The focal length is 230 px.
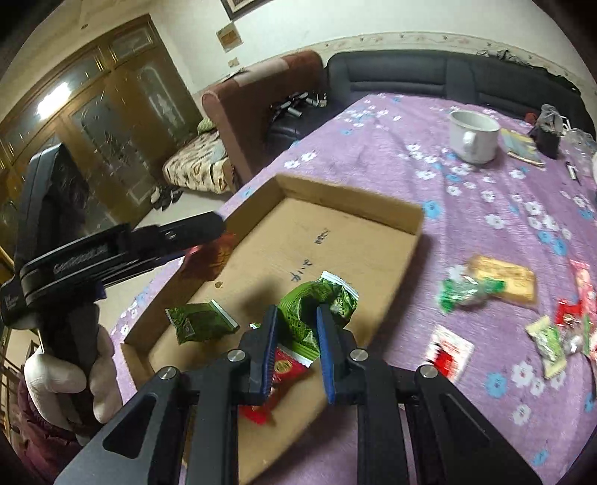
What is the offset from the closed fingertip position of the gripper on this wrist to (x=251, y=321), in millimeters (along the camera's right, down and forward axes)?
(-46, 31, 81)

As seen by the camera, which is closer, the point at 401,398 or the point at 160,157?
the point at 401,398

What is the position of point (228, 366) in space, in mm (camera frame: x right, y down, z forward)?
(-25, 41, 72)

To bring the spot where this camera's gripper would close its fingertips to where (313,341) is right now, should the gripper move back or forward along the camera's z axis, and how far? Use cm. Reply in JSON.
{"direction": "back", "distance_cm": 2.2}

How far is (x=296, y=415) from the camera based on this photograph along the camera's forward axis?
0.478 feet

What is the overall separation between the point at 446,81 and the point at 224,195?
6.440ft

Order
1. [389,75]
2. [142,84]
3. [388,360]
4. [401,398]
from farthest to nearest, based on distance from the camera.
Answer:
[142,84] > [389,75] > [388,360] > [401,398]

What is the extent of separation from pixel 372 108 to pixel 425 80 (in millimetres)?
928

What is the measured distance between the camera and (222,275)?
264 millimetres

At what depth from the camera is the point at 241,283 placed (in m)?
0.24

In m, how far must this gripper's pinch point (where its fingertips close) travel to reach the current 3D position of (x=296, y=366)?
0.06

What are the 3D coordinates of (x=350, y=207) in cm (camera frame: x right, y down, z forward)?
(6.1, -5.0, 25.4)

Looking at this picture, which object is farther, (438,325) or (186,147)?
(186,147)

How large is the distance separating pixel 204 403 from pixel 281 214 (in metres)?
0.27

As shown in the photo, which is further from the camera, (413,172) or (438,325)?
(413,172)

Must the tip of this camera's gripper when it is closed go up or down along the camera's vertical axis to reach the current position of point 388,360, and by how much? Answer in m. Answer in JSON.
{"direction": "down", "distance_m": 0.049}

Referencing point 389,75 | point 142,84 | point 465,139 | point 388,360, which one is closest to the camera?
point 388,360

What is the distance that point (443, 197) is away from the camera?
0.759ft

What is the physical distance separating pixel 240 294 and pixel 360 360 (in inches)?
7.15

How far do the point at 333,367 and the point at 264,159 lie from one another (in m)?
1.45

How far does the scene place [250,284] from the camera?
241 millimetres

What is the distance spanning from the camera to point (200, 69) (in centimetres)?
200.6

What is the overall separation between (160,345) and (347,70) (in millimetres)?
1667

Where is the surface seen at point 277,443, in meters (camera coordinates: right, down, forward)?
(-0.016, 0.152, 0.133)

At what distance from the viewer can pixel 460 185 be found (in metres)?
0.23

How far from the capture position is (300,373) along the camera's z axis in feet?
0.52

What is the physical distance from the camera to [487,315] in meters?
0.14
